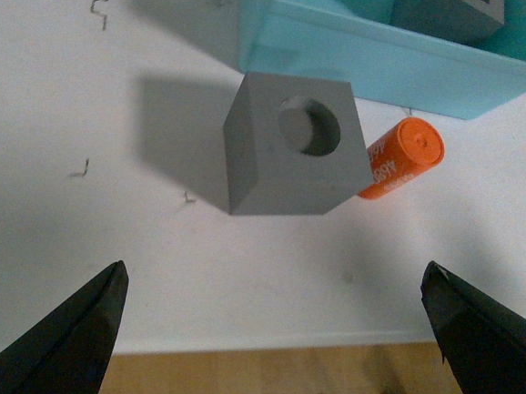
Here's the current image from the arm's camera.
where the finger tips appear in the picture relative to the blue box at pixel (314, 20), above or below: below
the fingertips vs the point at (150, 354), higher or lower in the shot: higher
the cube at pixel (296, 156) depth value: 0.255 metres
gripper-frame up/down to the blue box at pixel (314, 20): up 0.041 metres
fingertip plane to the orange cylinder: 0.188 metres
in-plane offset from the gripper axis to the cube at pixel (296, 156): right 0.035 metres and down 0.038 metres
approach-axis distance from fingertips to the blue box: 0.244 metres
